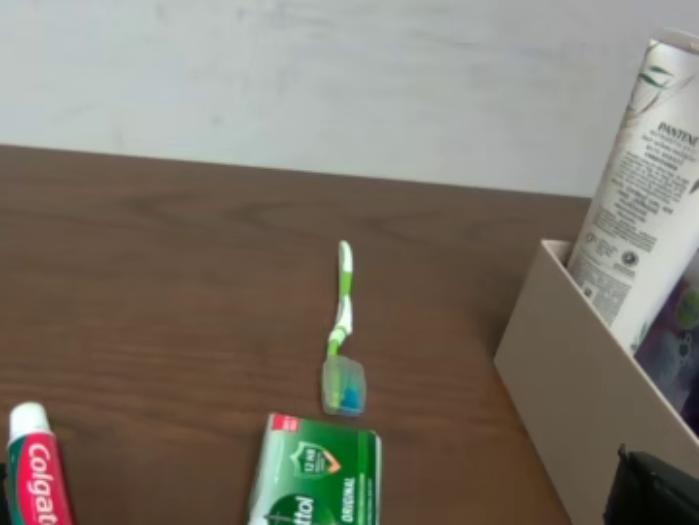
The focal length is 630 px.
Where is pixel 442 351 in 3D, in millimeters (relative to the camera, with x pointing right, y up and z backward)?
(60, -58, -416)

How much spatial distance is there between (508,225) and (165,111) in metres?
0.337

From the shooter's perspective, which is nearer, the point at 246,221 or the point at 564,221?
the point at 246,221

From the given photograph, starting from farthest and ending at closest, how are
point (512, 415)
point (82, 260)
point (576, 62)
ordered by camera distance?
point (576, 62) → point (82, 260) → point (512, 415)

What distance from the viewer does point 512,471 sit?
33.6cm

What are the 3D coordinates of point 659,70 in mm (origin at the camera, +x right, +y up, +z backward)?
(142, 88, -301)

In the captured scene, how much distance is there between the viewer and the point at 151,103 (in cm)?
56.7

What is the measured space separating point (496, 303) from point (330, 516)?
0.263m

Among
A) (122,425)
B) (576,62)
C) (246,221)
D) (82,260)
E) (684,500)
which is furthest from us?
(576,62)

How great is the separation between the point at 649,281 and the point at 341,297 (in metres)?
0.194

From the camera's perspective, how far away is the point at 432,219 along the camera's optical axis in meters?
0.584

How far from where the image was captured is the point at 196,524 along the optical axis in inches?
10.67

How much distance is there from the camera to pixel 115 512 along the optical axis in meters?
0.267

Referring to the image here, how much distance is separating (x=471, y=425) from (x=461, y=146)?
35.1cm

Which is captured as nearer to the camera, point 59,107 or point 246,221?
point 246,221

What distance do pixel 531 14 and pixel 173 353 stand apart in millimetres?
441

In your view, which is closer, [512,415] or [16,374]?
[16,374]

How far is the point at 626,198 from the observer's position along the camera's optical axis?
0.320 m

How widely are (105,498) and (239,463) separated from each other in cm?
6.4

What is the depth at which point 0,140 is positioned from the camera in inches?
22.11

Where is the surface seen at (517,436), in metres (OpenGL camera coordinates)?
(0.093, -0.097, -0.358)

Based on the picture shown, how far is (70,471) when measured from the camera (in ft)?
0.922

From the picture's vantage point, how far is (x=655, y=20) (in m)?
0.602
